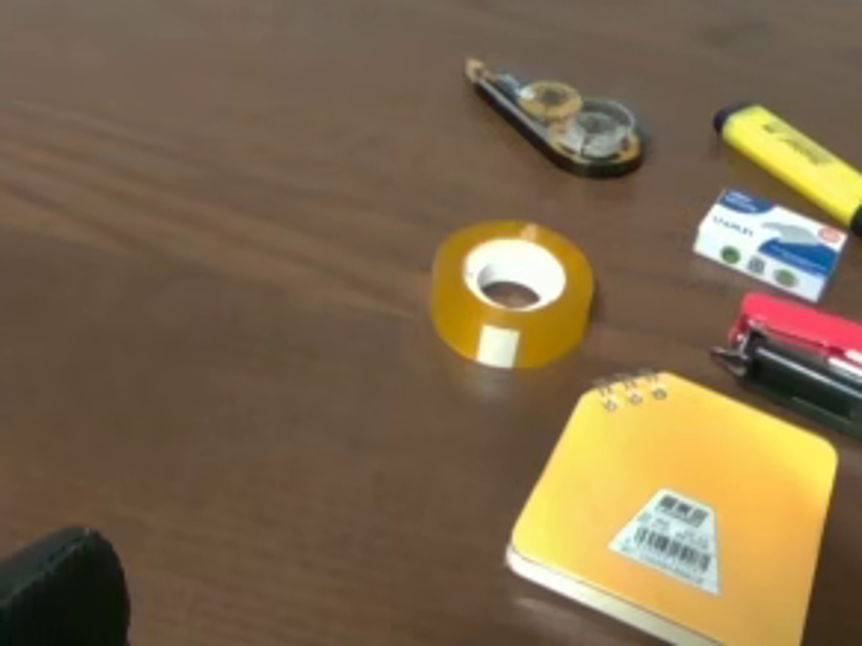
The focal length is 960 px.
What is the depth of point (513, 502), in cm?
28.1
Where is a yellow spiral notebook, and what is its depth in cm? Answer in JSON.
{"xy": [670, 525], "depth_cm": 26.6}
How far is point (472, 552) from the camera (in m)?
0.267
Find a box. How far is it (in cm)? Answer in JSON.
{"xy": [762, 238], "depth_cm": 36.8}
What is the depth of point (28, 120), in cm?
38.8
